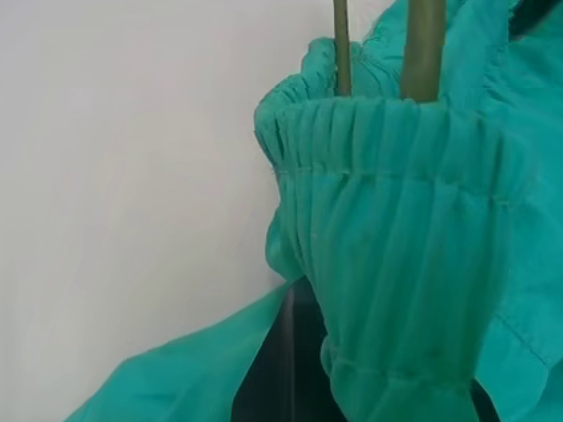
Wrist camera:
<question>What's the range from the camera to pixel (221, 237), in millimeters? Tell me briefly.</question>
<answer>Roughly 206 millimetres from the viewpoint.</answer>
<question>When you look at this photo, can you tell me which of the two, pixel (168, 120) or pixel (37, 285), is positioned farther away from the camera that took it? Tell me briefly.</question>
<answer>Pixel (168, 120) is more distant.</answer>
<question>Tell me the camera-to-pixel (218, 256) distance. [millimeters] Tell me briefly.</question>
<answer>That's 202 millimetres.</answer>
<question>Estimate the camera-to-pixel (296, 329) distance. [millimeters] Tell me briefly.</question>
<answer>68 millimetres from the camera.</answer>
